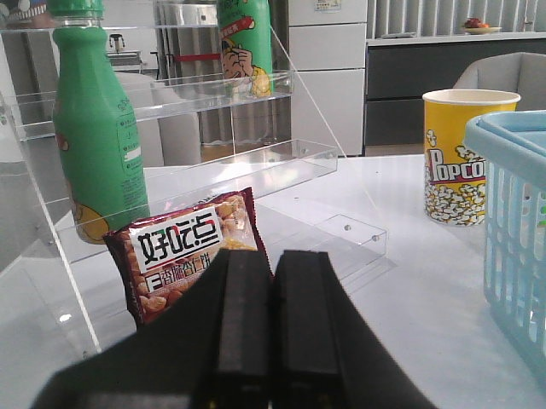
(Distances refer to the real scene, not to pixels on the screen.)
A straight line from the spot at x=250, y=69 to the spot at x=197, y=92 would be 9 cm long.
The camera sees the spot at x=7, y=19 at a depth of 41 cm.
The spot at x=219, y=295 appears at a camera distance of 9 cm.
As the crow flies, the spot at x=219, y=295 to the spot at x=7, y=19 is 44 cm.
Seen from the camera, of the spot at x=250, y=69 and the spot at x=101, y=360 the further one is the spot at x=250, y=69.
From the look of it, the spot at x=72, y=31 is 32 cm from the camera.
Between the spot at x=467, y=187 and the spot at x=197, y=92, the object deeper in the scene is the spot at x=467, y=187.
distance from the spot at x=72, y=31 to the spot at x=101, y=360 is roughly 32 cm
